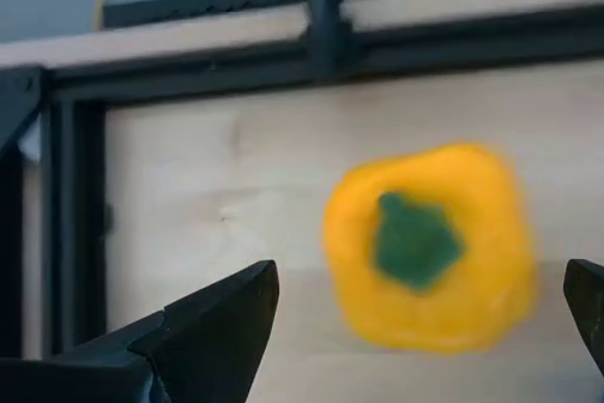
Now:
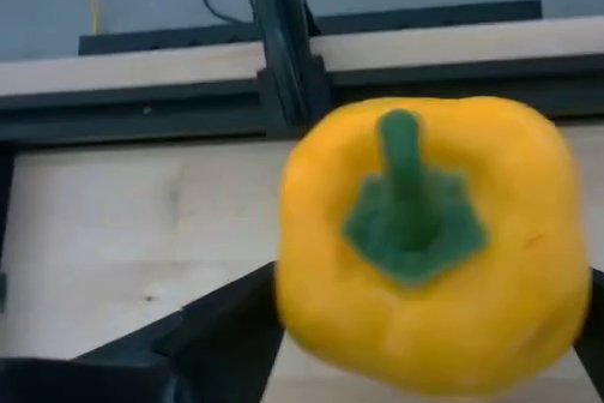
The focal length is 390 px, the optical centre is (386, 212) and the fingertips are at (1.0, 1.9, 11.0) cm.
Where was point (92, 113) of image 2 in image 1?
[169, 72]
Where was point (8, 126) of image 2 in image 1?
[103, 87]
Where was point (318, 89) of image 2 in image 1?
[351, 45]
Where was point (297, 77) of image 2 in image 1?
[334, 36]
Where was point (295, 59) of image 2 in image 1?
[333, 21]
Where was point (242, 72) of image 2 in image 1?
[289, 34]
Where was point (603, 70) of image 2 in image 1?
[577, 18]
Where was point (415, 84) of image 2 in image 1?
[426, 37]
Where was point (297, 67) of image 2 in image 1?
[334, 26]
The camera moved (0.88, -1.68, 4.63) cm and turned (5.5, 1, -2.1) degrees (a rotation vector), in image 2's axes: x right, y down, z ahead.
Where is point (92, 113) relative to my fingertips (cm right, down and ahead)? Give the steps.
Match in image 1: (169, 72)
Lens distortion: small
Without the rotation = (169, 72) rotated by (-5.5, -1, 2.1) degrees = (171, 104)
Parallax in x = 171 - 92 = 79 px
Pixels from centre = 171 - 386 = -215 px
Depth = (focal length * move right - pixels from centre * move ahead) / parallax = (390 * 0.88 - (-215) * 4.63) / 79 = (343.2 - (-995.45)) / 79 = 1338.65 / 79 = 16.9 cm
Right of the camera: about -12.9 cm
Down from the camera: about -4.4 cm
Offset = (right, down, depth) - fingertips = (-12.9, -4.4, 16.9) - (1.0, 1.9, 11.0) = (-13.9, -6.3, 5.9) cm
Between the fingers? no
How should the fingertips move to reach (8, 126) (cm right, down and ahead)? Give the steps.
Match in image 1: (103, 87)
Lens distortion: small
Without the rotation = (103, 87) rotated by (-5.5, -1, 2.1) degrees = (104, 116)
Parallax in x = 104 - 8 = 96 px
Pixels from centre = 104 - 386 = -282 px
Depth = (focal length * move right - pixels from centre * move ahead) / parallax = (390 * 0.88 - (-282) * 4.63) / 96 = (343.2 - (-1305.66)) / 96 = 1648.86 / 96 = 17.2 cm
Right of the camera: about -16.9 cm
Down from the camera: about -3.8 cm
Offset = (right, down, depth) - fingertips = (-16.9, -3.8, 17.2) - (1.0, 1.9, 11.0) = (-17.9, -5.7, 6.2) cm
Between the fingers? no
